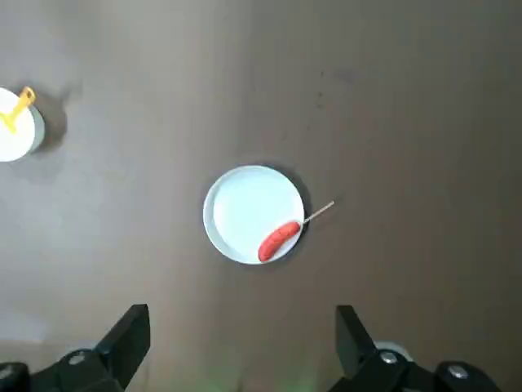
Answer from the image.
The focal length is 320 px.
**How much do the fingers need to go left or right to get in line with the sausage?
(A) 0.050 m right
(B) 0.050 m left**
A

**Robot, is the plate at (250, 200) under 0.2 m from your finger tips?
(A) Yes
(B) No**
B

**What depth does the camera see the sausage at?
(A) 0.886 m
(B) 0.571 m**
B

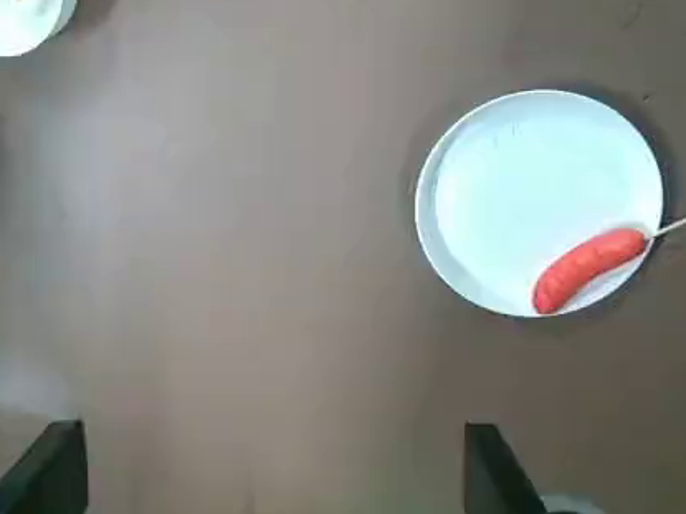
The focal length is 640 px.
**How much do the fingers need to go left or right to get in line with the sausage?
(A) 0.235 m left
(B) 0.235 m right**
B

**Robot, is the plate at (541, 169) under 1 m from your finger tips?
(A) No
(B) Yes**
B

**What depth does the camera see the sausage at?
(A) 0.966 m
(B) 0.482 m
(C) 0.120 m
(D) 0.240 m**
B

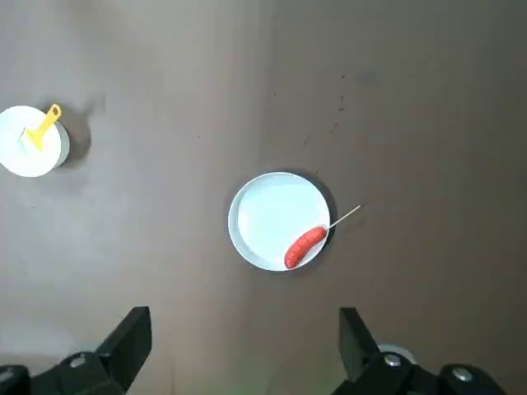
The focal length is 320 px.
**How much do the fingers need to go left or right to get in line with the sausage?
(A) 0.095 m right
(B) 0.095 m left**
A

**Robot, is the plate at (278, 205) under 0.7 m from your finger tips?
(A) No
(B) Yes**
B

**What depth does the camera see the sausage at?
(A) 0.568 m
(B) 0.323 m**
A

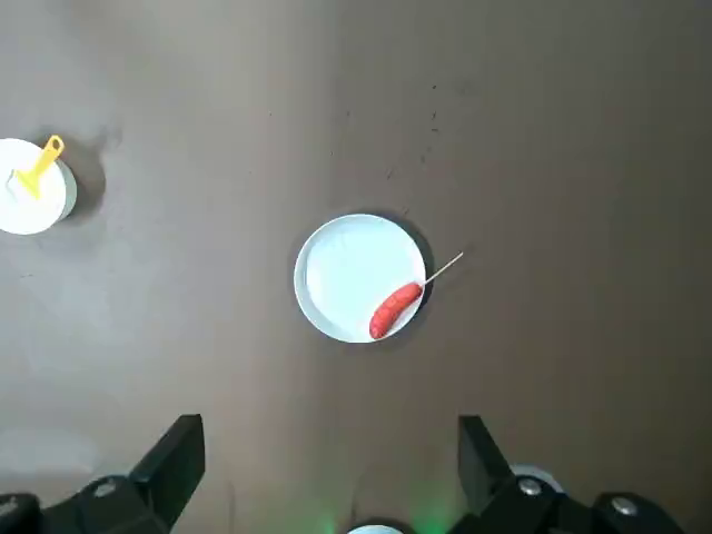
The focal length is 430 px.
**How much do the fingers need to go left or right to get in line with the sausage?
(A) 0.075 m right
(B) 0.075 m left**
A

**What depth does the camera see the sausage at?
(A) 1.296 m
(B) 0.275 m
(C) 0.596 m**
C

